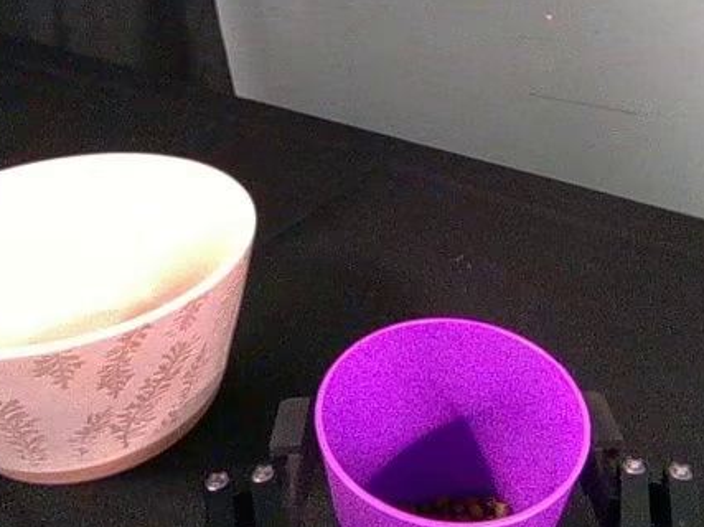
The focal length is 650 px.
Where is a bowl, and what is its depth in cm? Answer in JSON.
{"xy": [53, 310], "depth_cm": 28.6}
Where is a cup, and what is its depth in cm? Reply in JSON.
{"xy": [414, 417], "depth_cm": 16.5}
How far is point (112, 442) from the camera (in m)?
0.214
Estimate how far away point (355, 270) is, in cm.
35.3
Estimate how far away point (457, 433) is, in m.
0.167
